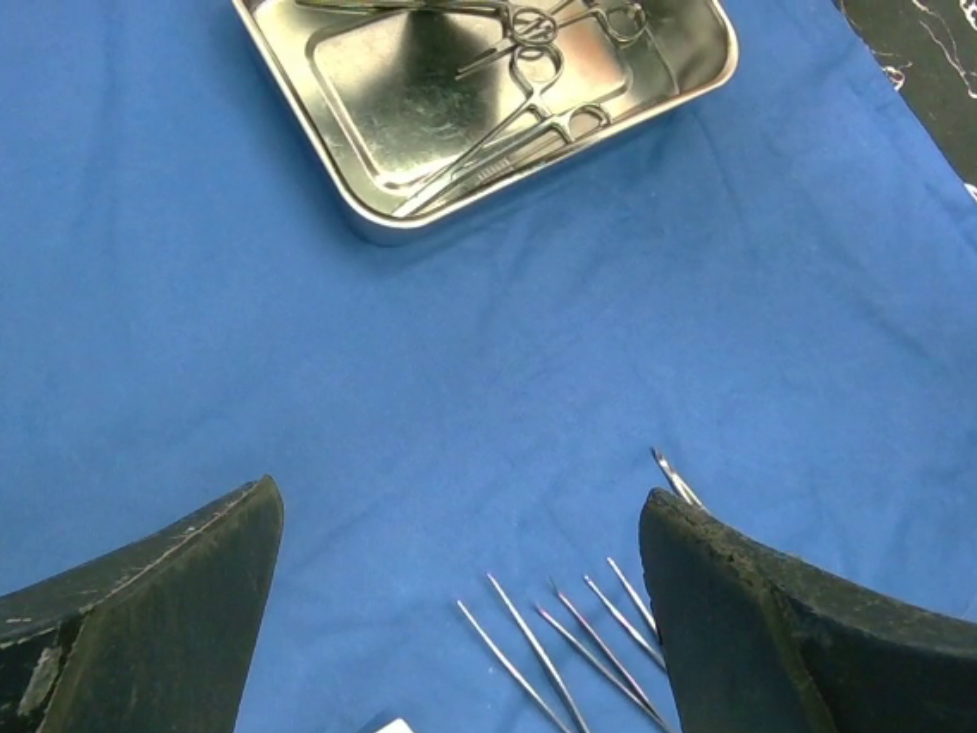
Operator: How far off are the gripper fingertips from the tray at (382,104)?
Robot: 275 mm
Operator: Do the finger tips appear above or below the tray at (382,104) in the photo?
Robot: below
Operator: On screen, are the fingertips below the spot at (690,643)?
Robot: no
